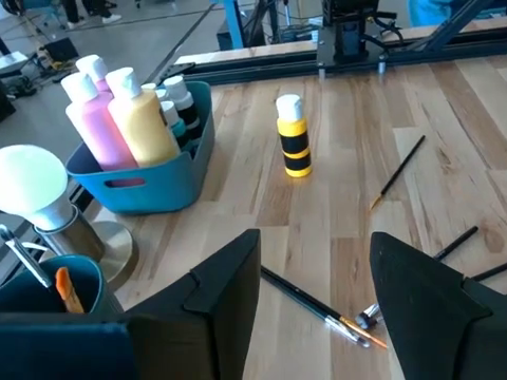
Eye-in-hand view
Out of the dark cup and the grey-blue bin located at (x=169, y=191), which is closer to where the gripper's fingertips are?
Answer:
The dark cup.
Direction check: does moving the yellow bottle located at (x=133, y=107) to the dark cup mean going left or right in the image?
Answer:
Left.
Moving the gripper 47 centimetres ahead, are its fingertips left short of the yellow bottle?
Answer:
No.
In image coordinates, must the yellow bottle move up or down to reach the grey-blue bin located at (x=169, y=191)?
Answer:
Down.
